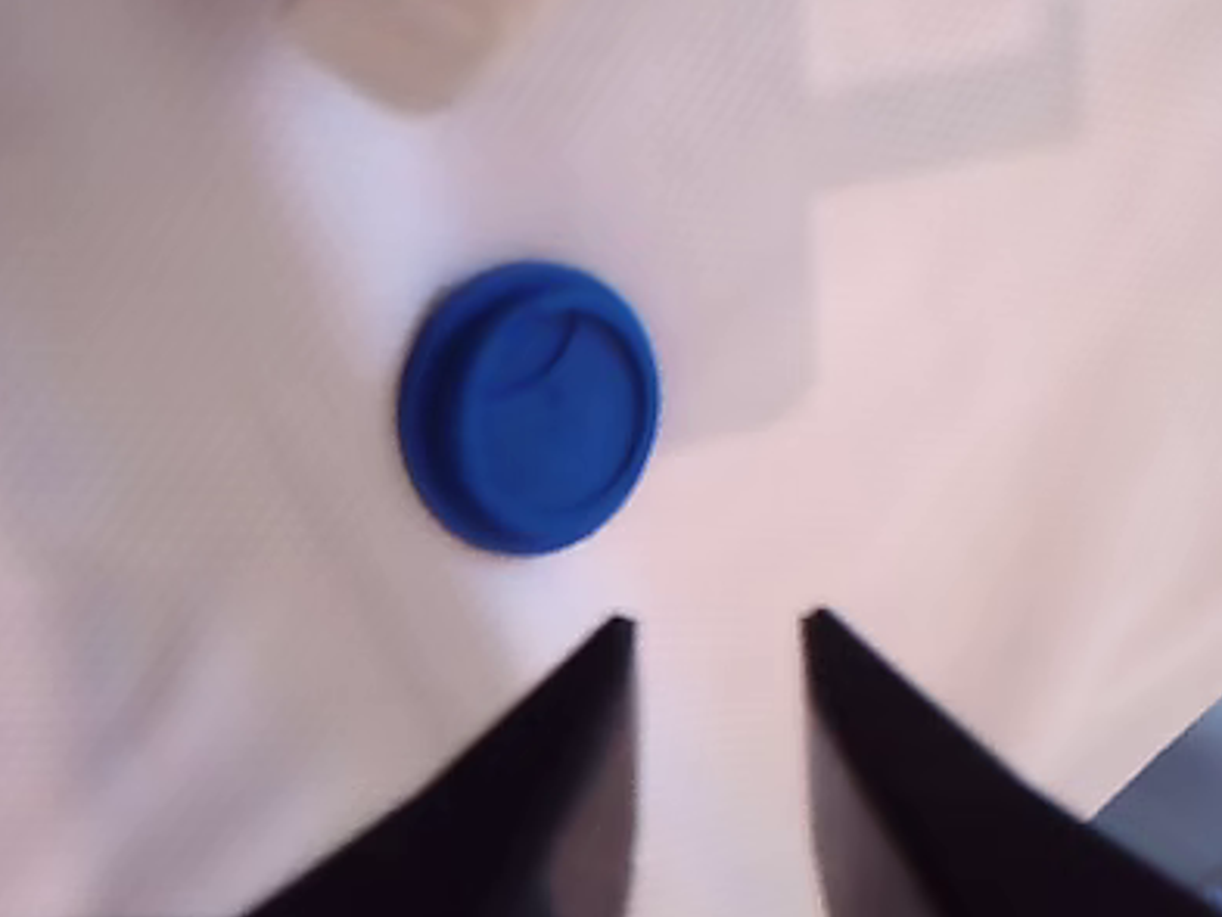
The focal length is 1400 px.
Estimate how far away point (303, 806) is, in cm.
21.2
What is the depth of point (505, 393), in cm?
20.9
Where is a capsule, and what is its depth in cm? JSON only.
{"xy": [530, 405], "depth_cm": 21.1}
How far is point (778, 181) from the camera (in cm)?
22.5
